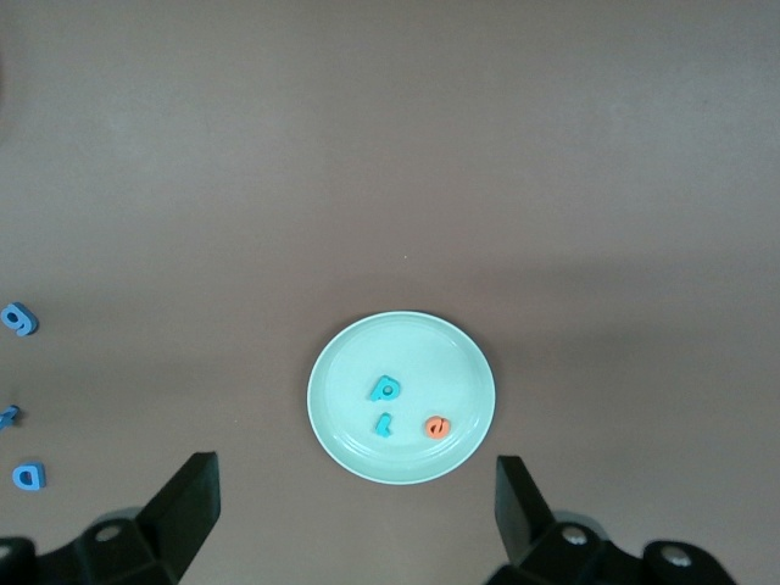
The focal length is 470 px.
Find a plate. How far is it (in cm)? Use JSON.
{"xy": [402, 377], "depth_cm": 51.2}
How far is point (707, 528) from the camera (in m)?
0.560
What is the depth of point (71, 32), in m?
0.437
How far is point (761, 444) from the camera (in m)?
0.535
